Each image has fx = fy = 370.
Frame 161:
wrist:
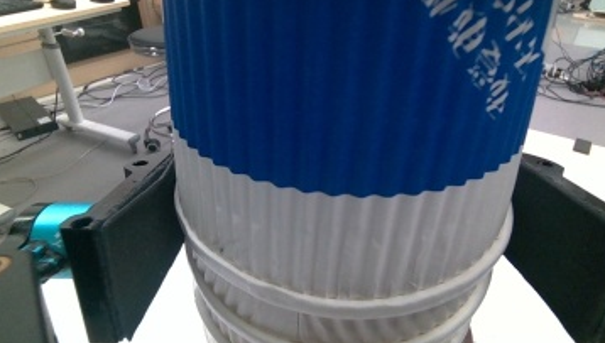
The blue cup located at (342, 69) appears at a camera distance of 4.1 cm.
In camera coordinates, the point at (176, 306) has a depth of 29.5 cm.
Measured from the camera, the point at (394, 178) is 4.7 cm away.
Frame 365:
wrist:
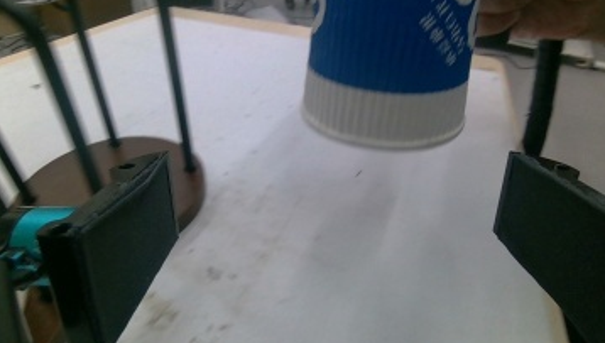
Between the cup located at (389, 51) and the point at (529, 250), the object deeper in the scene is the cup located at (389, 51).
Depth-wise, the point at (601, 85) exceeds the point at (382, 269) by 190.9 cm.
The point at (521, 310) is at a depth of 18.2 cm.
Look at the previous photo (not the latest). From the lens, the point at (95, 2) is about 135.3 cm away.
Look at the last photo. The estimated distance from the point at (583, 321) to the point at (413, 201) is 17.2 cm.
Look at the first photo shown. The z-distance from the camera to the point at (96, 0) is 136.3 cm.
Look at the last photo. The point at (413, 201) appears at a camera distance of 24.3 cm.
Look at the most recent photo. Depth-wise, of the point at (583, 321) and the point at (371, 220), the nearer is the point at (583, 321).
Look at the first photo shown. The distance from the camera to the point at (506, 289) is 31.3 cm.
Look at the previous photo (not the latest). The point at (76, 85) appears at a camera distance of 231.4 cm.
